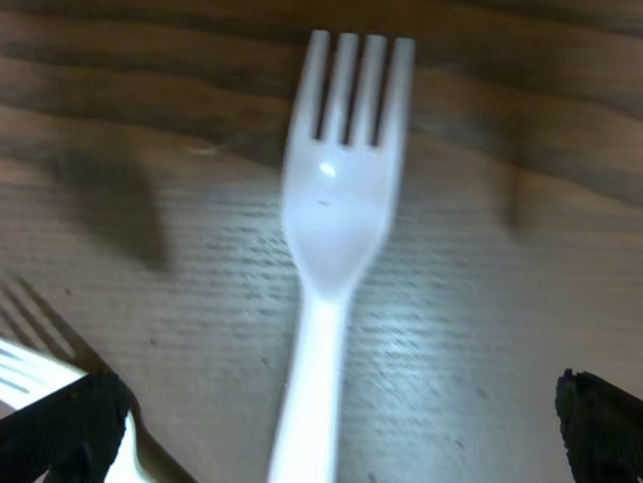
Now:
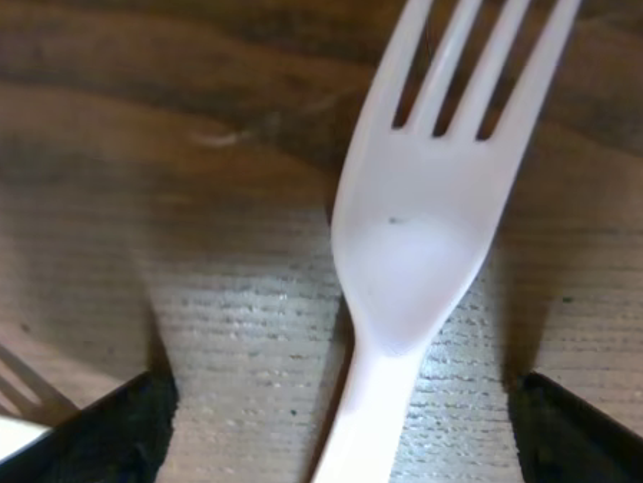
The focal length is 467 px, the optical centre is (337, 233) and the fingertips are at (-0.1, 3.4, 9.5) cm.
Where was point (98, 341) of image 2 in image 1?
[121, 302]
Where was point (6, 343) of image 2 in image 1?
[53, 304]
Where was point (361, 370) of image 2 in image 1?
[306, 314]
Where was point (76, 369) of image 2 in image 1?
[103, 325]
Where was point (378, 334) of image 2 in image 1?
[317, 285]
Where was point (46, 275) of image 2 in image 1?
[87, 251]
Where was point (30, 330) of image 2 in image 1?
[72, 294]
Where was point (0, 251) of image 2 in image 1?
[56, 233]
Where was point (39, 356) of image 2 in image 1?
[76, 315]
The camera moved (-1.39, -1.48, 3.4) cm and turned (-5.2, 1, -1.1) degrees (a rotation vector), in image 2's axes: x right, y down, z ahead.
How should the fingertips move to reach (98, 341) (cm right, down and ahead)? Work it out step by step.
Match in image 1: (121, 302)
Lens distortion: small
Corrected for the turn = (121, 302) rotated by (5.2, -1, 1.1) degrees = (112, 255)
Parallax in y = 255 - 341 = -86 px
Pixels from centre = 255 - 233 = 22 px
Depth = (focal length * move down - pixels from centre * move ahead) / parallax = (467 * (-1.48) - 22 * 3.4) / (-86) = (-691.16 - 74.8) / (-86) = -765.96 / (-86) = 8.9 cm
Right of the camera = (x - centre x) * depth / focal length = (98 - 337) * 8.9 / 467 = -4.6 cm
Down from the camera = (y - centre y) * depth / focal length = (341 - 233) * 8.9 / 467 = 2.1 cm
From the fingertips = (right, down, depth) - fingertips = (-4.6, 2.1, 8.9) - (-0.1, 3.4, 9.5) = (-4.5, -1.3, -0.6) cm
Would the fingertips close on that exact spot? maybe
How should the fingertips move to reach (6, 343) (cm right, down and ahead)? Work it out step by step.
Match in image 1: (53, 304)
Lens distortion: small
Corrected for the turn = (53, 304) rotated by (5.2, -1, 1.1) degrees = (43, 256)
Parallax in y = 256 - 343 = -87 px
Pixels from centre = 256 - 233 = 23 px
Depth = (focal length * move down - pixels from centre * move ahead) / parallax = (467 * (-1.48) - 23 * 3.4) / (-87) = (-691.16 - 78.2) / (-87) = -769.36 / (-87) = 8.8 cm
Right of the camera = (x - centre x) * depth / focal length = (6 - 337) * 8.8 / 467 = -6.2 cm
Down from the camera = (y - centre y) * depth / focal length = (343 - 233) * 8.8 / 467 = 2.1 cm
From the fingertips = (right, down, depth) - fingertips = (-6.2, 2.1, 8.8) - (-0.1, 3.4, 9.5) = (-6.1, -1.3, -0.7) cm
Would the fingertips close on that exact spot? no
